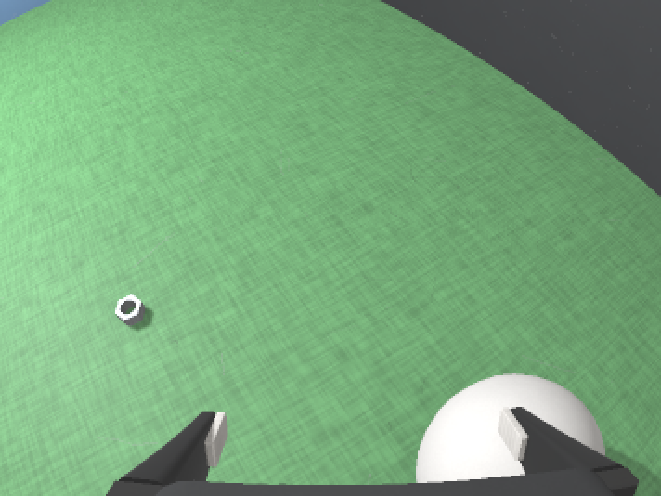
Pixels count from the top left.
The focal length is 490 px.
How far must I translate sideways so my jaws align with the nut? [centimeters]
11.1 cm left.

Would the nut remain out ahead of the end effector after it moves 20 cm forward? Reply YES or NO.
NO.

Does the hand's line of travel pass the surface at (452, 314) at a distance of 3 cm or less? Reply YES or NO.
NO.

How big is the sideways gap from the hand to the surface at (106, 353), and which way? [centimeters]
11.7 cm left.

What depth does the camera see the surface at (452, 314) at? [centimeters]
~22.3 cm.

